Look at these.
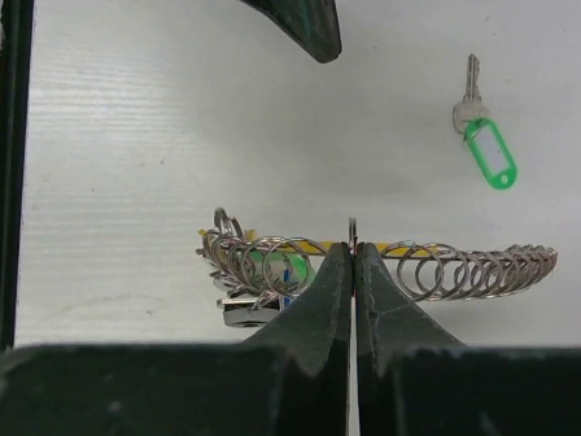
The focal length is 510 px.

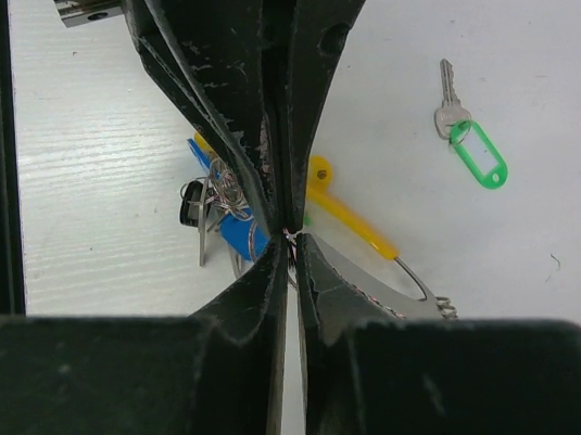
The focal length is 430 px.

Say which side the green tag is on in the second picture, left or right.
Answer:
right
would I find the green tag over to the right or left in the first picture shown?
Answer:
right
